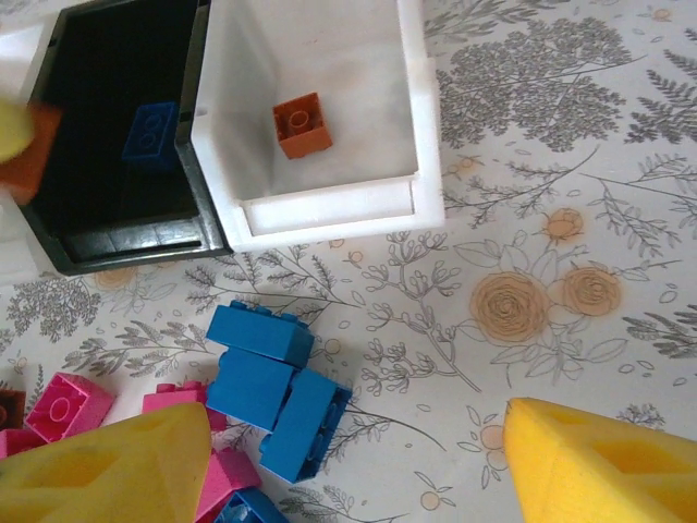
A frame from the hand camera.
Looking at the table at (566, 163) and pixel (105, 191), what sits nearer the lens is the table at (566, 163).
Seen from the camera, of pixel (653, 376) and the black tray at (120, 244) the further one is the black tray at (120, 244).
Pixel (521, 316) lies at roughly 22.0 cm from the camera.
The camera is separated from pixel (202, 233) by 24.1 cm.
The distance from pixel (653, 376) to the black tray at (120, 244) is 29.3 cm.
